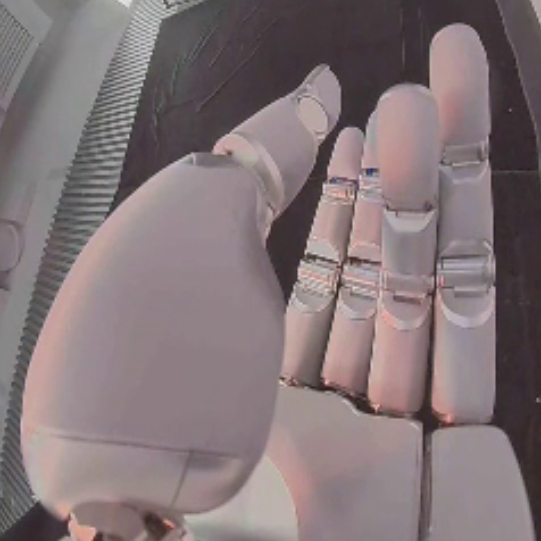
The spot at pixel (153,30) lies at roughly 1.304 meters from the camera.
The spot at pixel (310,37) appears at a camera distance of 0.887 meters.
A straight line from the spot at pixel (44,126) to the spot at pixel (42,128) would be 0.017 meters long.
